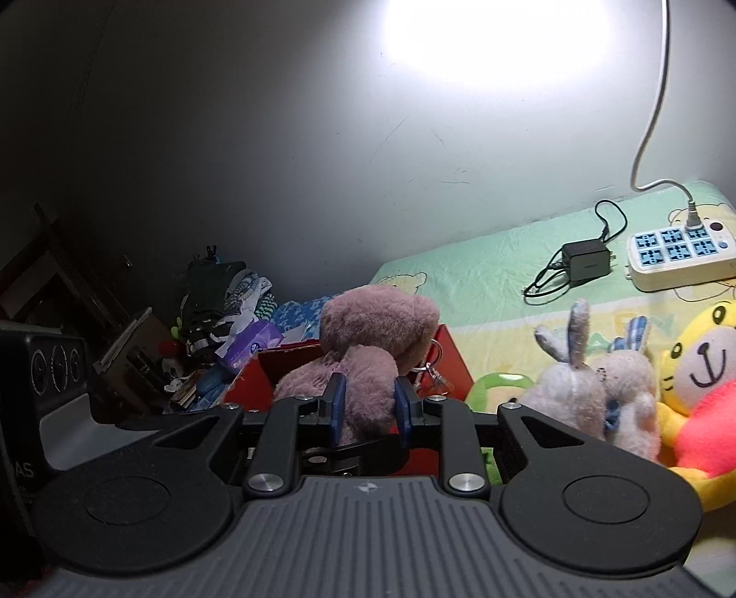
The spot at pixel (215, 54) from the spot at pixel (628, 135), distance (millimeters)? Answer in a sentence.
The 3D distance between the spot at pixel (215, 54) and the spot at pixel (628, 135) comes to 885 millimeters.
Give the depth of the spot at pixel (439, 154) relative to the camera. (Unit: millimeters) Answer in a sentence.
Relative to the camera, the spot at pixel (439, 154) sits at a depth of 605 millimeters.
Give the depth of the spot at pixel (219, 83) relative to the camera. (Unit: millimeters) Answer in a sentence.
The distance from the camera to the spot at pixel (219, 83) is 662 millimeters.
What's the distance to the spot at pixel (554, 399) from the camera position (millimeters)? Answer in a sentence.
The picture puts the spot at pixel (554, 399) at a depth of 204 millimeters.
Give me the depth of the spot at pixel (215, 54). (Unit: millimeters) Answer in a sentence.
From where the picture was taken, the spot at pixel (215, 54) is about 604 millimeters away.
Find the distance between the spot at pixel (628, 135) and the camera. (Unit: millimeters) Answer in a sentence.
The camera sees the spot at pixel (628, 135) at a depth of 412 millimeters.
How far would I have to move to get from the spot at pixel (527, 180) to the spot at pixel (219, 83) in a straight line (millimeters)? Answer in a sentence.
A straight line from the spot at pixel (527, 180) to the spot at pixel (219, 83) would be 734 millimeters long.
